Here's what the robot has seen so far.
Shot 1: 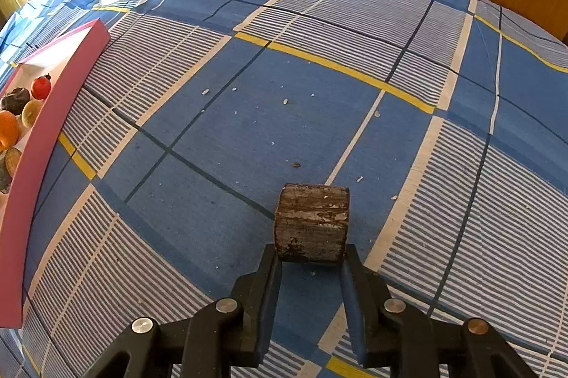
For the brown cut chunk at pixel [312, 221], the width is 2.8 cm.
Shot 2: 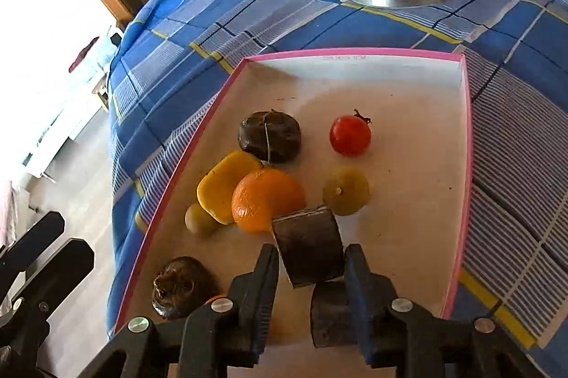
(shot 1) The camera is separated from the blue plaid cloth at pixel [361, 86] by 17.2 cm.
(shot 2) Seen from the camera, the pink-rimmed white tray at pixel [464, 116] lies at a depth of 14.2 cm.
